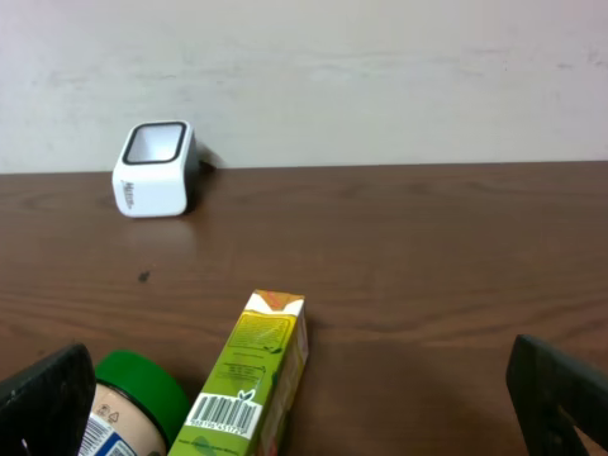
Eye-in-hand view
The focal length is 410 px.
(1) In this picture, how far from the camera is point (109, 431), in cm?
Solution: 19.9 centimetres.
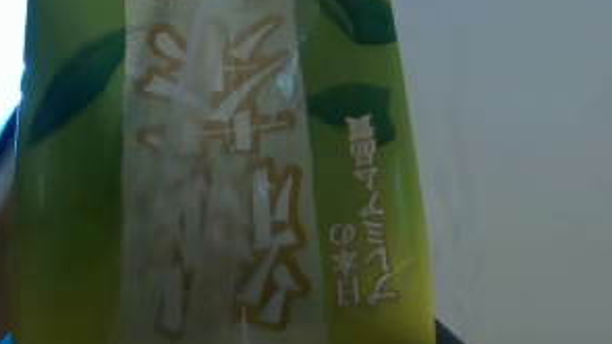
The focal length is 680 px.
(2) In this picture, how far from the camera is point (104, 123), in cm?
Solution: 7.2 centimetres.
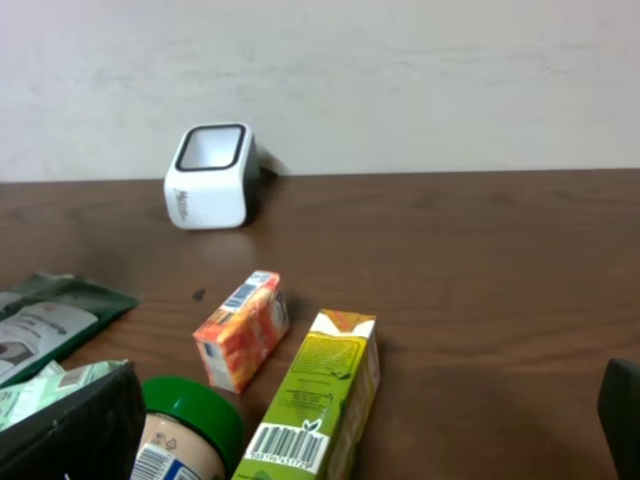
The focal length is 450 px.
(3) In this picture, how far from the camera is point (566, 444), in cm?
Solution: 24.6 centimetres.
